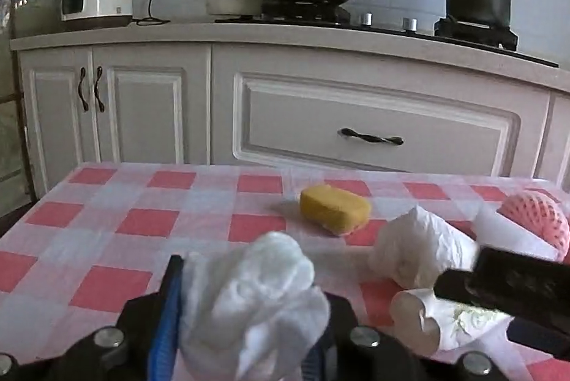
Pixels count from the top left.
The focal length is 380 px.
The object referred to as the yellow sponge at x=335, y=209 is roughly 8 centimeters long.
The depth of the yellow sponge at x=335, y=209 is 36 centimeters.
